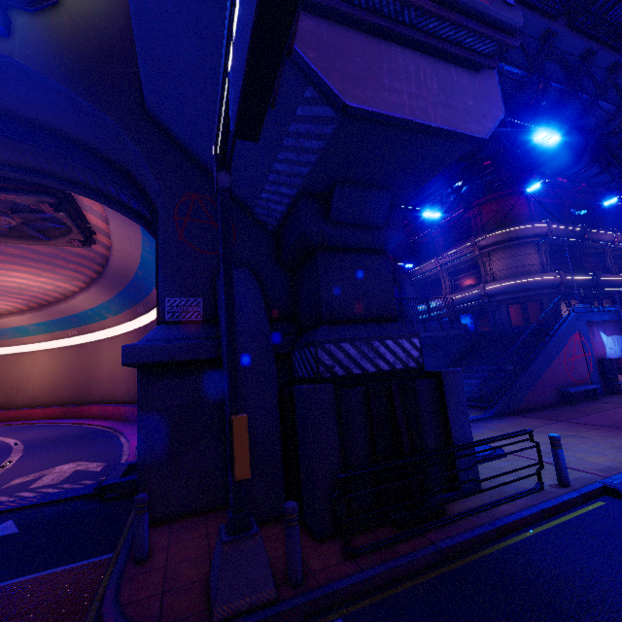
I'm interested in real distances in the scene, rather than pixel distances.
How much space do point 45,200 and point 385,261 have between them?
46.1 feet

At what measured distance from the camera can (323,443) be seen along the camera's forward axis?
5895 mm

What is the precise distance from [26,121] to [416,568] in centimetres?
1572

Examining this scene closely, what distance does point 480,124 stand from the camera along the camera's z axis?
614cm

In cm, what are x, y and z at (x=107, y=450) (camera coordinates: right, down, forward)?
(-1027, 703, 1568)

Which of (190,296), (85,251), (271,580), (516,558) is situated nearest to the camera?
(271,580)

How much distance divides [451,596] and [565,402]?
639 inches

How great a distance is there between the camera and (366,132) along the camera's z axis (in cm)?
572

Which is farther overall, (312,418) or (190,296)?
(190,296)

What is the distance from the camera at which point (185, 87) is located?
7133mm

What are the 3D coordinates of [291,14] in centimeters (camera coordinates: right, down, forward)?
(-14, -212, 222)

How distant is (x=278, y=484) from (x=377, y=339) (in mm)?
3903

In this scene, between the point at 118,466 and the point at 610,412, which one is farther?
the point at 610,412

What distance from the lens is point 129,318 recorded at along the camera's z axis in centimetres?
2689

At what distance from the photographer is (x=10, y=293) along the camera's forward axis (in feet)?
92.4

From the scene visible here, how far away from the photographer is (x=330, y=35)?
202 inches

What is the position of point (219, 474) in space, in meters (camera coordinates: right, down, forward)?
(-2.20, 3.92, 7.44)

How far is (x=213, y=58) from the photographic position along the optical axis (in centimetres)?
602

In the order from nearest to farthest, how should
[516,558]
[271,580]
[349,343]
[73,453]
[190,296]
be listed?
1. [271,580]
2. [516,558]
3. [349,343]
4. [190,296]
5. [73,453]

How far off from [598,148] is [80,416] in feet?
139

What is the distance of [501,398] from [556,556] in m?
11.1

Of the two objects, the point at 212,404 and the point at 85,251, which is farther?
the point at 85,251

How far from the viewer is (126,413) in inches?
998
